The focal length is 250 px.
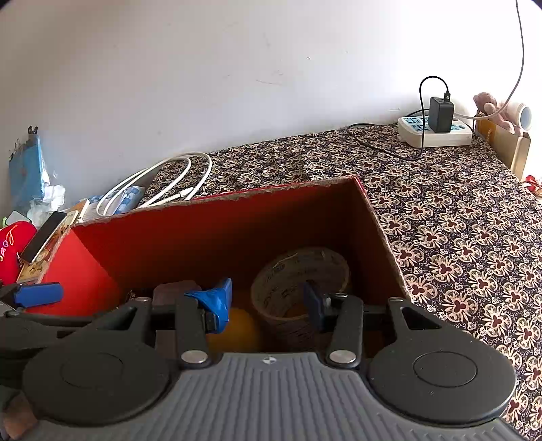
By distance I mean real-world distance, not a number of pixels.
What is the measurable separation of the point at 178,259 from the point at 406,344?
21.8 cm

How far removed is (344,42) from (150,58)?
1.358ft

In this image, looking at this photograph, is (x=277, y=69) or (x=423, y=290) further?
(x=277, y=69)

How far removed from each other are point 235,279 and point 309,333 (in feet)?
0.348

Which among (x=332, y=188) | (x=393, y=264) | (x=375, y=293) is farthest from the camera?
(x=332, y=188)

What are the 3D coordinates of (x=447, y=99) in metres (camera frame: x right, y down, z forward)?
(0.328, -0.225, 0.341)

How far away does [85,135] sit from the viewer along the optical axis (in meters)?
0.508

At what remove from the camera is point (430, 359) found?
4.9cm

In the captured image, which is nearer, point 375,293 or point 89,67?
point 375,293

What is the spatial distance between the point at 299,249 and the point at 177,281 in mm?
136

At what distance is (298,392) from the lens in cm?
4.4

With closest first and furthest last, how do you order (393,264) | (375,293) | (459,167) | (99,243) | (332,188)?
1. (393,264)
2. (375,293)
3. (332,188)
4. (99,243)
5. (459,167)

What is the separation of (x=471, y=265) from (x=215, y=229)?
28.5cm

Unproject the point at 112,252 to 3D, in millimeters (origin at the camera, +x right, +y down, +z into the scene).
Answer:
(-168, 33, 231)

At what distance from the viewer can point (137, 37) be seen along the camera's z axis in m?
0.380

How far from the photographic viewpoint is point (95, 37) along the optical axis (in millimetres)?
356

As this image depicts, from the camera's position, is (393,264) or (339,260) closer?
(393,264)

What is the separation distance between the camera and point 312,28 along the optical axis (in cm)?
39.5

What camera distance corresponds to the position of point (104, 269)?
25.0 cm

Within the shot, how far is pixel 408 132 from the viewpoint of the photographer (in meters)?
0.419

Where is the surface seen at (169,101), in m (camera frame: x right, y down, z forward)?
(-0.225, -0.267, 0.487)

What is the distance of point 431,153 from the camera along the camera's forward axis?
40.2 cm

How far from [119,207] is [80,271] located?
0.305 meters
